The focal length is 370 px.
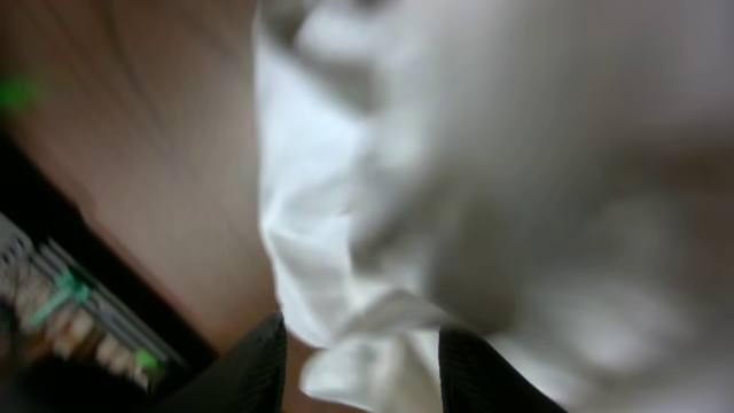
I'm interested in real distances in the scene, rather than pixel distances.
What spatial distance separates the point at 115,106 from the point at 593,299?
244 millimetres

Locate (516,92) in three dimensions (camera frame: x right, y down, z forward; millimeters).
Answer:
(54, -40, 131)

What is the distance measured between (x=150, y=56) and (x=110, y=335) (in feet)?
0.837

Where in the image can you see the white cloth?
[379,367]

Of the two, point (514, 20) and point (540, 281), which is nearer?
point (514, 20)

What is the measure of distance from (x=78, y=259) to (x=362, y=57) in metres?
0.255

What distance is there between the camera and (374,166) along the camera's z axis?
0.155 meters

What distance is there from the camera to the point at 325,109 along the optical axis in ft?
0.495

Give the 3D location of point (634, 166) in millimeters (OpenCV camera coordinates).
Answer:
(96, -13, 131)

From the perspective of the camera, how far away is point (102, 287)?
0.270 meters

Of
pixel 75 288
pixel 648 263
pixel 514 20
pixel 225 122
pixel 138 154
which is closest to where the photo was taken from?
pixel 514 20

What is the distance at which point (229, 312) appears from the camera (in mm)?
268

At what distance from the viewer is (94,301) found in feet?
0.924

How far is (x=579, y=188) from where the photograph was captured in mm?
139

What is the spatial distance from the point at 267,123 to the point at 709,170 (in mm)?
165

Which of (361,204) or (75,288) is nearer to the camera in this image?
(361,204)

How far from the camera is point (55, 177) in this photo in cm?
24.1

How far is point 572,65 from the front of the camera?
0.399 feet
